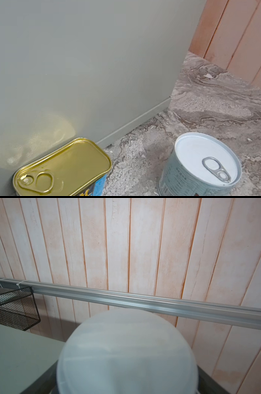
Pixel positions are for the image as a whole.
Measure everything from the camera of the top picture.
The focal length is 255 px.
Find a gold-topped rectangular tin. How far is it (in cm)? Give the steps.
Location: (63, 170)
Edges: (16, 195), (111, 160)
Size in pixels = √((111 - 16)² + (195 - 160)²) = 101 px
Real size ≈ 10.3 cm
Depth = focal length × real size / size in pixels = 255 × 10.3 / 101 = 26.0 cm
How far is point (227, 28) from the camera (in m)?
0.649
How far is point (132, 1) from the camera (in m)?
0.240
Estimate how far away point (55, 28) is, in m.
0.194
